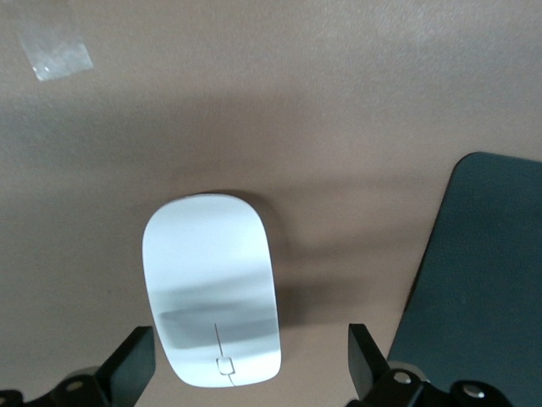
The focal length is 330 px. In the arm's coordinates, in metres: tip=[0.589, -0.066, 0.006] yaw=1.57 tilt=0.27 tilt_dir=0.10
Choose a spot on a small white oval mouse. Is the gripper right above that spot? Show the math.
Small white oval mouse: at (212, 289)
Spot straight below the gripper: (253, 331)
Offset right in the image ≈ -0.018 m
Offset up in the image ≈ 0.028 m
Image right, in the arm's axes = (cos(yaw), sin(yaw)) = (cos(1.57), sin(1.57)) = (0.001, 1.000)
Image up, in the arm's axes = (-sin(yaw), cos(yaw)) = (-1.000, 0.001)
Move = offset right × image right + offset up × image up = -0.018 × (0.001, 1.000) + 0.028 × (-1.000, 0.001) = (-0.028, -0.018) m
New position = tip + move = (0.589, -0.066) + (-0.028, -0.018) = (0.561, -0.084) m
Length of the move = √((-0.028)² + (-0.018)²) = 0.033 m
Lined up (within 0.02 m)? 0.033 ≥ 0.02, so no
